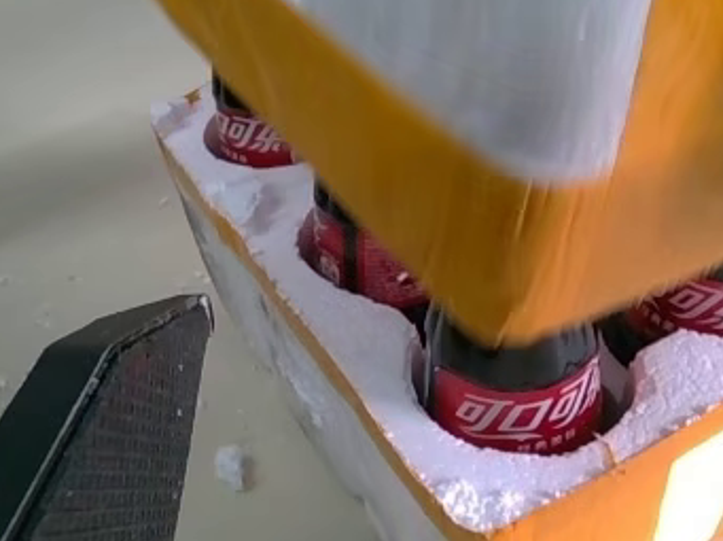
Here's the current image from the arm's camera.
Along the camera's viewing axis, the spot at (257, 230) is 12.3 inches out.
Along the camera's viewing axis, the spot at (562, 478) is 8.7 inches out.
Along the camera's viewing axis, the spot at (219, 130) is 13.8 inches out.
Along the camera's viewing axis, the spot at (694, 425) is 9.2 inches out.
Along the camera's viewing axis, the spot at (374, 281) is 11.2 inches out.
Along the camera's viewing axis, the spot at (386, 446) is 9.6 inches out.
